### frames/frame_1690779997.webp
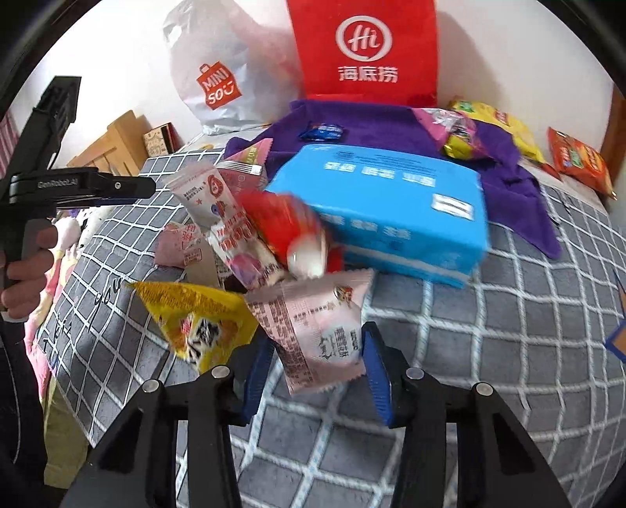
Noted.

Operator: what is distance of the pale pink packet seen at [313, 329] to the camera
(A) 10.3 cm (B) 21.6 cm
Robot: (A) 10.3 cm
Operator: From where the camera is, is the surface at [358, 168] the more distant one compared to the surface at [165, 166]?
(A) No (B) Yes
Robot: (A) No
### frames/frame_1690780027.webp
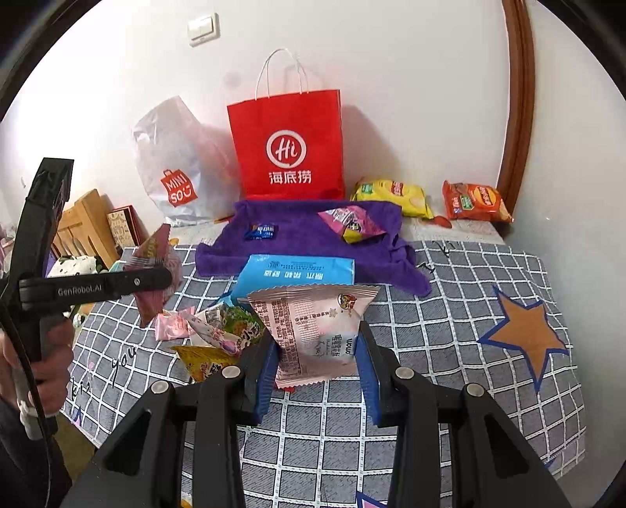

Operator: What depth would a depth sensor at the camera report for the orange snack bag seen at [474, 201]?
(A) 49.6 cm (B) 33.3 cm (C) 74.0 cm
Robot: (A) 49.6 cm
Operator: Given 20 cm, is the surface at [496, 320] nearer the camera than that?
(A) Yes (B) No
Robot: (B) No
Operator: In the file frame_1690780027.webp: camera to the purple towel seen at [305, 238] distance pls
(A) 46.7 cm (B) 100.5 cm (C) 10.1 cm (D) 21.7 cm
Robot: (A) 46.7 cm
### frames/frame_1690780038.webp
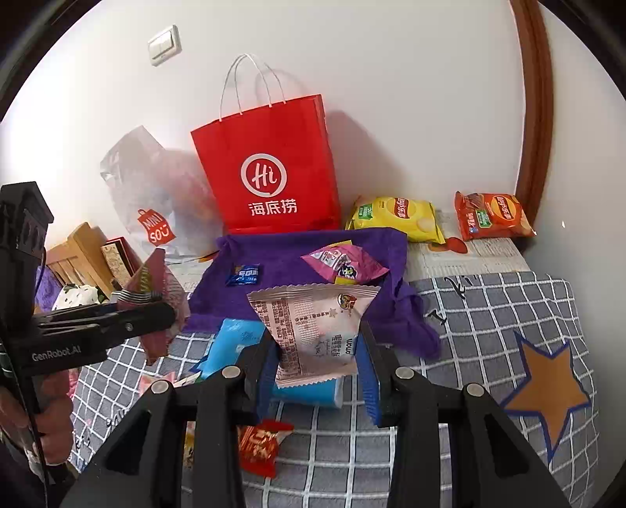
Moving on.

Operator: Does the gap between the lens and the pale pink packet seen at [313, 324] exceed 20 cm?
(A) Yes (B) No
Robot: (B) No
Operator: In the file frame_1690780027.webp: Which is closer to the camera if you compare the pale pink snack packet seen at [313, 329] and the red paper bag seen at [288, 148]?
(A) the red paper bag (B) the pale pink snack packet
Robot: (B) the pale pink snack packet
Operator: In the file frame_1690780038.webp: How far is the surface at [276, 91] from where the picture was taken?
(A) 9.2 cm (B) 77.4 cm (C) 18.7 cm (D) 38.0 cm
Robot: (D) 38.0 cm
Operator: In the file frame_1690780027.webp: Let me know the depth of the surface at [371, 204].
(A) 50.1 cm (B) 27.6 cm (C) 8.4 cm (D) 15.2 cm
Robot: (A) 50.1 cm
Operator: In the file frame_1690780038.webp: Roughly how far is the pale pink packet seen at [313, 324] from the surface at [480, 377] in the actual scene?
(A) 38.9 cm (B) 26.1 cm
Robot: (B) 26.1 cm
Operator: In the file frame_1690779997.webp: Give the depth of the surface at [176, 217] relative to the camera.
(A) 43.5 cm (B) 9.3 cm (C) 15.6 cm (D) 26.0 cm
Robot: (D) 26.0 cm
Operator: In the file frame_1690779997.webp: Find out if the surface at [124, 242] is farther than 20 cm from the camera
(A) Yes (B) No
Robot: (A) Yes
